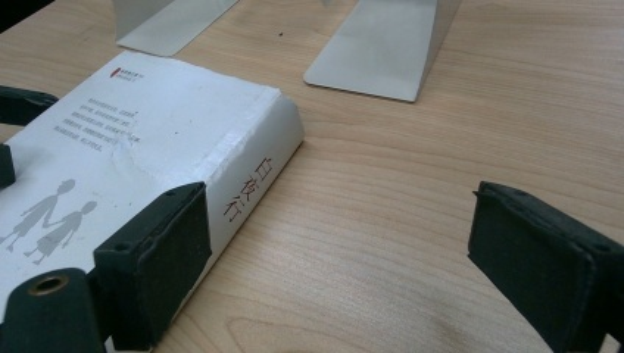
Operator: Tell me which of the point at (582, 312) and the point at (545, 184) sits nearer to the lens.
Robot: the point at (582, 312)
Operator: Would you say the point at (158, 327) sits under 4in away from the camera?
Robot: yes
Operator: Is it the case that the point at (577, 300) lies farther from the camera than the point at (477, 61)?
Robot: no
